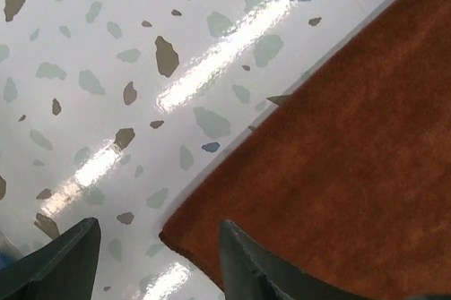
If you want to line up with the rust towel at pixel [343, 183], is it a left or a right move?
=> Right
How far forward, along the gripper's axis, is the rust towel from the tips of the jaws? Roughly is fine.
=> 0.06 m
